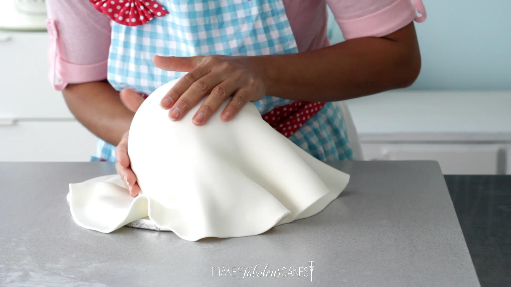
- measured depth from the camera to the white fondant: 4.3 feet
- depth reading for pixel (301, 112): 5.8 feet
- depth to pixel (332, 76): 5.2 feet
